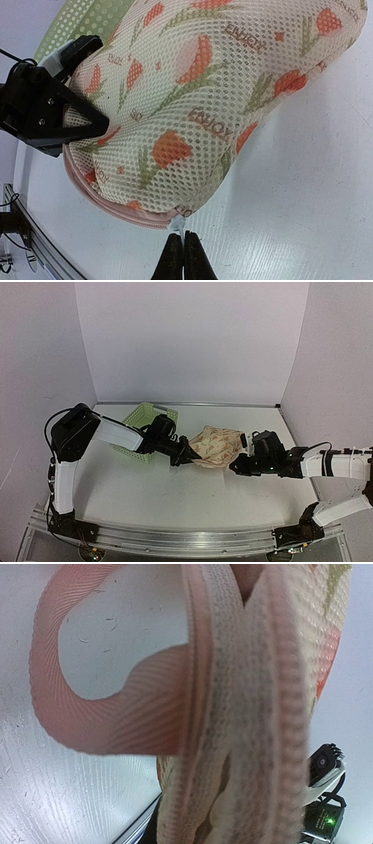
Range to the spot at pixel (83, 805)? I need it in centimetres. Format: JSON
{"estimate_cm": 14.3}

depth of the spot at pixel (43, 794)
I need it in centimetres. Format: JSON
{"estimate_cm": 9.7}

From where this photo was taken, how far away is the spot at pixel (14, 699)? I need it in centimetres. Format: JSON
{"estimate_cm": 6.4}

Which one is more in the foreground, the spot at pixel (116, 687) or the spot at pixel (149, 780)? Format: JSON
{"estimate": "spot at pixel (116, 687)"}

In this picture, how far from the camera is the spot at pixel (193, 807)? I need it in centimetres. Format: JSON
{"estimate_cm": 6.4}

How far away from the viewer does the spot at pixel (16, 713) sit? I need it in centimetres. Format: JSON
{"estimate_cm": 6.7}

